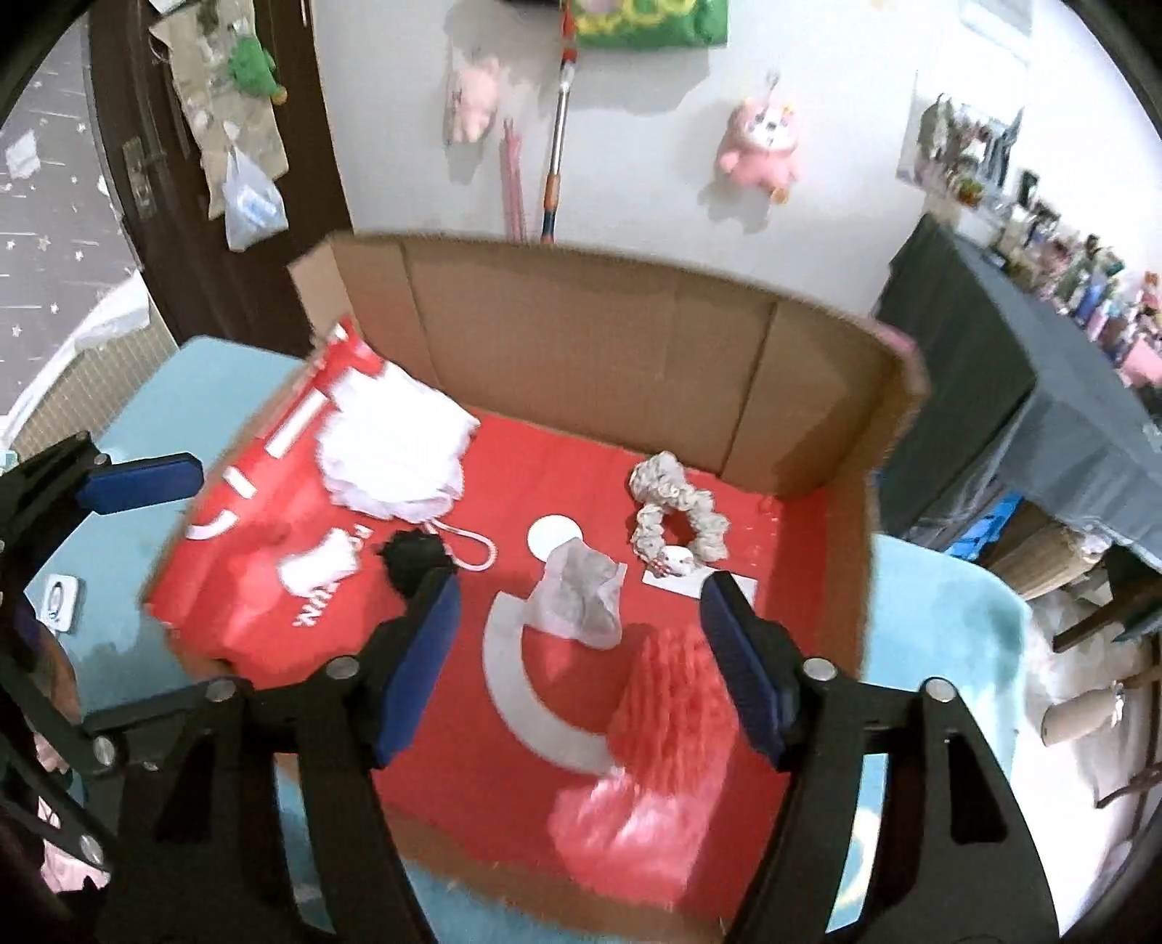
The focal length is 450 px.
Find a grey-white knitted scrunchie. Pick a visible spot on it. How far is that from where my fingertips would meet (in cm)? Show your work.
Where the fingertips would meet: pixel (581, 586), depth ≈ 12.9 cm
Grey-white knitted scrunchie: pixel (659, 483), depth ≈ 24.8 cm
Forward = object depth − fingertip depth = 24.8 − 12.9 = 11.9 cm
Right of the fingertips ≈ 4.5 cm
Down from the fingertips ≈ -2.5 cm
Distance = √(forward² + right² + down²) = √(11.9² + 4.5² + (-2.5)²) = 13.0 cm
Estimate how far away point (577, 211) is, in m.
1.12
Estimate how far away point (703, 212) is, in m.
0.99
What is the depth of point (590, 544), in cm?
25.8
